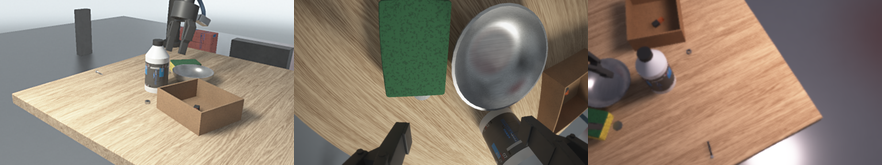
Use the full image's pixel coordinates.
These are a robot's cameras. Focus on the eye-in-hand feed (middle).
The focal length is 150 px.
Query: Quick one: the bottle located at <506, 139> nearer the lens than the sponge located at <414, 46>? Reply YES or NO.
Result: NO.
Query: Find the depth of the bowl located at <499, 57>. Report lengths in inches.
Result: 6.9 inches.
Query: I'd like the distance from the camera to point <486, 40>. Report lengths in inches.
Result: 6.4 inches.
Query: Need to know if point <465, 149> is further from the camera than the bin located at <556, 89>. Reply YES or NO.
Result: YES.
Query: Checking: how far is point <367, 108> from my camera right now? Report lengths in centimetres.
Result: 18.2 centimetres.
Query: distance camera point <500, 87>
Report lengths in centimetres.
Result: 18.9 centimetres.
